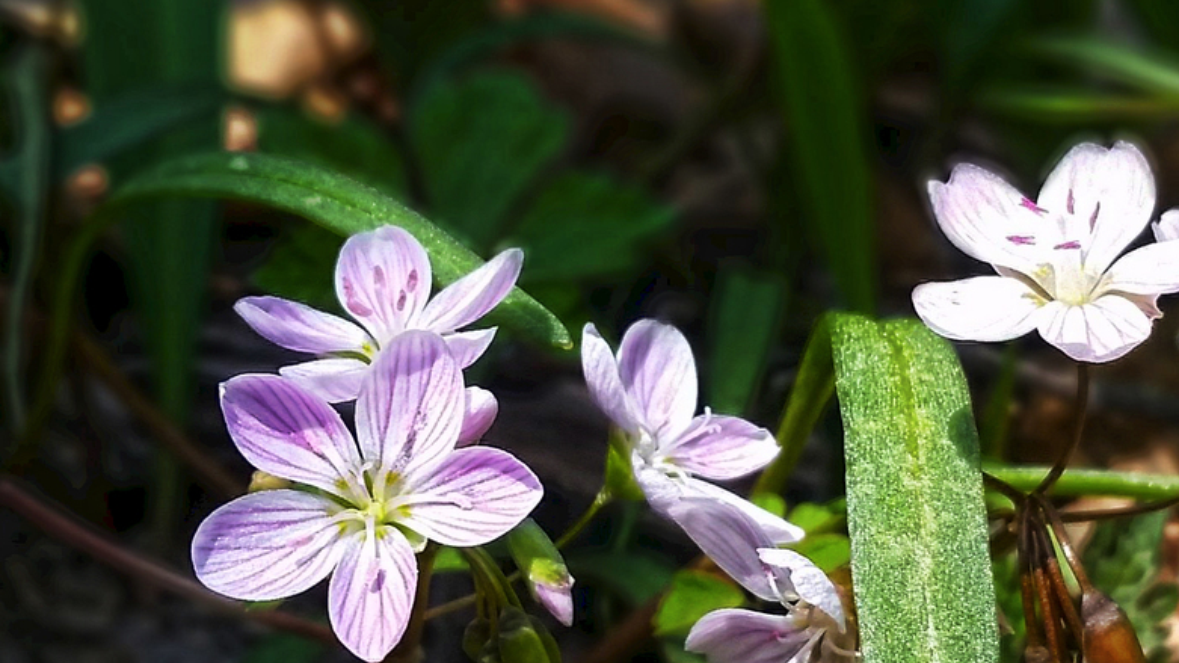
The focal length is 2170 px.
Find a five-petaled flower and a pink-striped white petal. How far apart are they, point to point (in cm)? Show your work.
Five-petaled flower: at (358, 493), depth ≈ 10.6 cm
Pink-striped white petal: at (267, 544), depth ≈ 10.4 cm
Difference in the image plane ≈ 0.5 cm
Depth difference = 10.6 - 10.4 = 0.2 cm
Distance = √(difference in the image plane² + depth difference²) = √(0.5² + 0.2²) = 0.5 cm
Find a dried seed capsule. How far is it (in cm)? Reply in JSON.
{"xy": [1116, 659], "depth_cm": 11.2}
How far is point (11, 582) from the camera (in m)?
0.166
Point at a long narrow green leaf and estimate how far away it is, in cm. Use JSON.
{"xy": [283, 195], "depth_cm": 12.4}
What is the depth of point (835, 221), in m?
0.179
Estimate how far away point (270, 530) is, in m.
0.104
